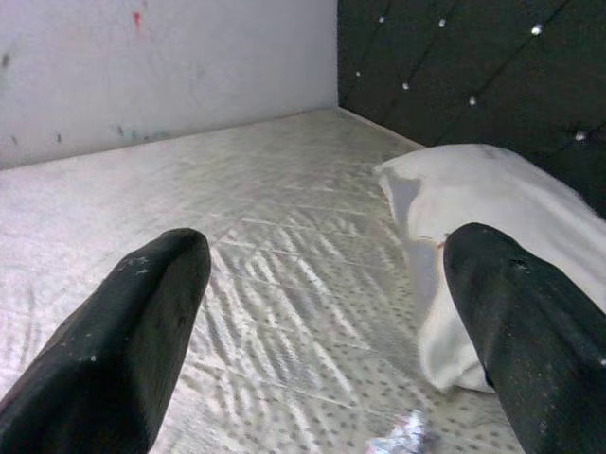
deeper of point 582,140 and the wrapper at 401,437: point 582,140
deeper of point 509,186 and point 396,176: point 396,176
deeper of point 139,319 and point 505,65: point 505,65
